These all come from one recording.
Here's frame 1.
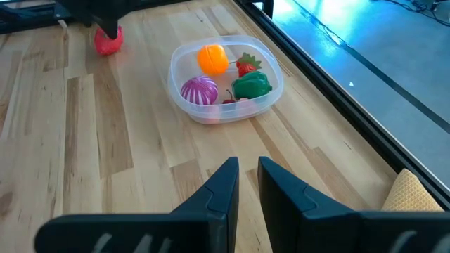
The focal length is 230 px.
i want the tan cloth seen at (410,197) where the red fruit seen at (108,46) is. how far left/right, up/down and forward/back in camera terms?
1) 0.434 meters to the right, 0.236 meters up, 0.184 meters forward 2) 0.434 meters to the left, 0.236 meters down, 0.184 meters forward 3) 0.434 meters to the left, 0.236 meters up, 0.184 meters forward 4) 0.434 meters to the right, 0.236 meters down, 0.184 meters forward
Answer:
3
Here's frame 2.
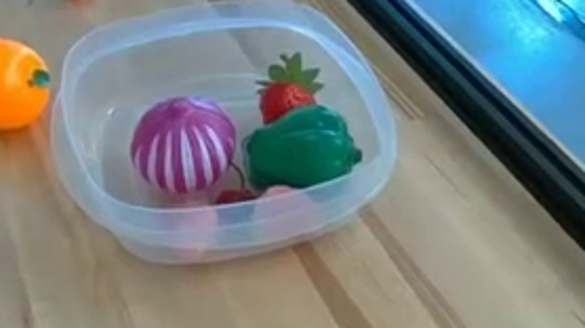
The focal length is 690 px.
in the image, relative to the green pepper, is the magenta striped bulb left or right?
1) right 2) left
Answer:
2
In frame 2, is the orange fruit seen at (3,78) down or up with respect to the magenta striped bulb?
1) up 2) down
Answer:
1
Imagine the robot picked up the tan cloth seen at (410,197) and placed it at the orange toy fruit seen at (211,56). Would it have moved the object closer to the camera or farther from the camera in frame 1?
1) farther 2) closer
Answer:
1
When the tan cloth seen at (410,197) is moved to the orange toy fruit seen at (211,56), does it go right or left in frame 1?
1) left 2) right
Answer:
1
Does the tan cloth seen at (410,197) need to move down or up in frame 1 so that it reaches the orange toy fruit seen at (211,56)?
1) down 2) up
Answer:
2
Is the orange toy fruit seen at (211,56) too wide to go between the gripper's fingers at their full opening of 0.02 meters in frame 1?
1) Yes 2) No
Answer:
1
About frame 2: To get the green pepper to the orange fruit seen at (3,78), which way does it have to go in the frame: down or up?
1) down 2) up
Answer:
2
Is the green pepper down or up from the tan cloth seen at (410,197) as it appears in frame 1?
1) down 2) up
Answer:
2
